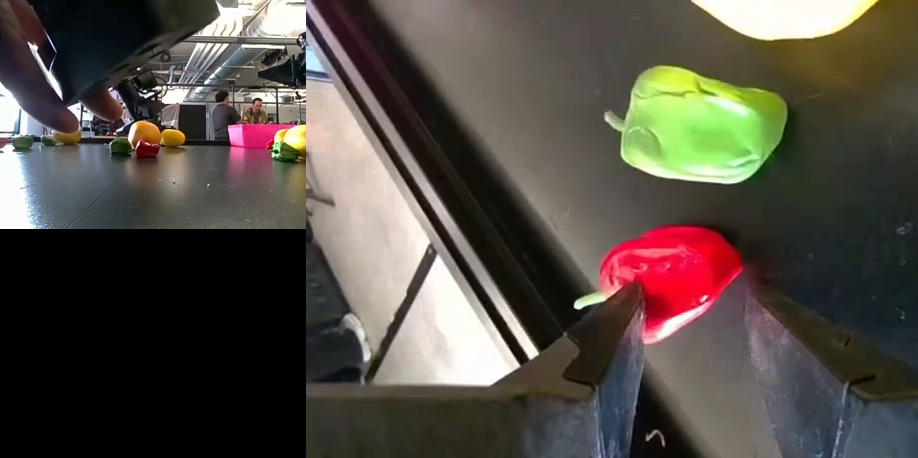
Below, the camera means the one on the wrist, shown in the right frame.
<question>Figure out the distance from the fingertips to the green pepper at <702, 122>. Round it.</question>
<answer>That's about 5 cm.</answer>
